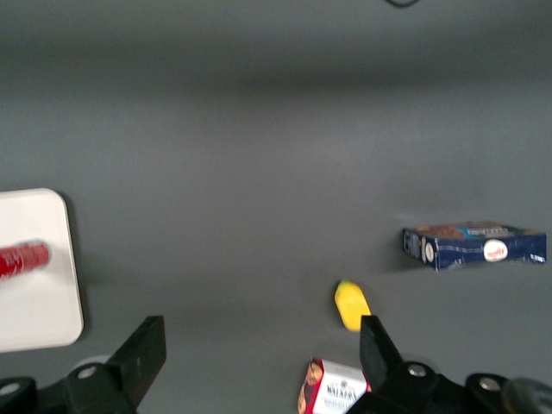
| the surface at (110, 104) camera depth | 21.6 inches |
| the coke bottle @ (21, 261) camera depth | 19.0 inches |
| the tray @ (34, 320) camera depth | 22.0 inches |
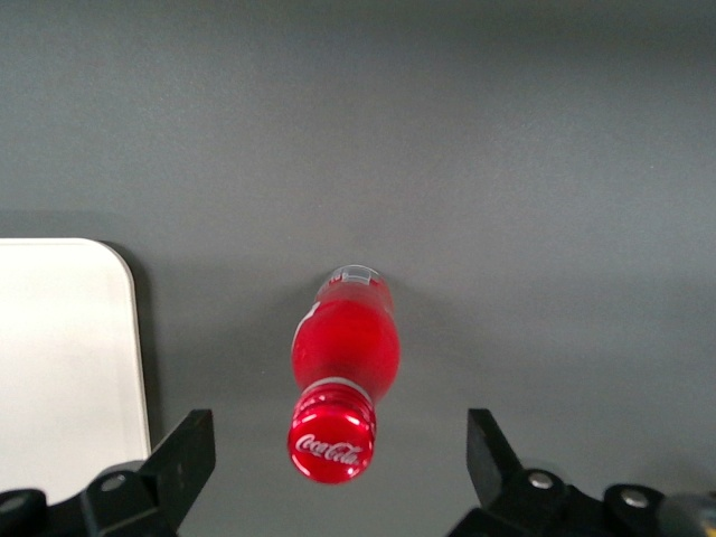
| the tray @ (62, 358) camera depth | 12.0 inches |
| the coke bottle @ (339, 376) camera depth | 6.4 inches |
| the surface at (519, 201) camera depth | 11.5 inches |
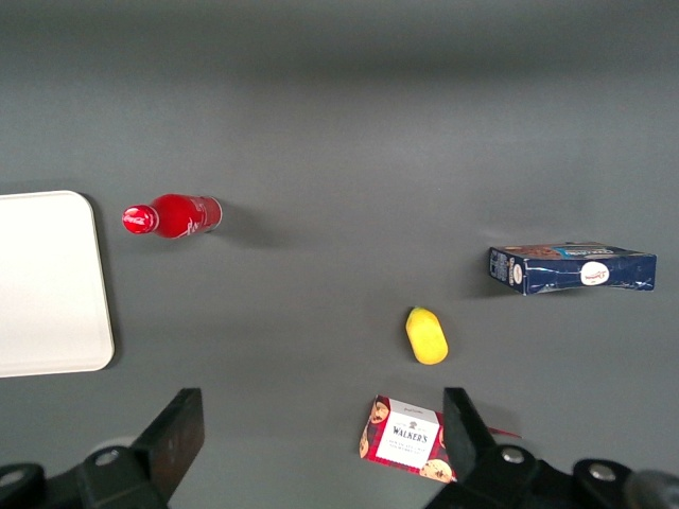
| the surface at (343, 153) camera depth | 22.3 inches |
| the yellow lemon @ (427, 335) camera depth | 21.4 inches |
| the red cookie box @ (408, 437) camera depth | 22.4 inches |
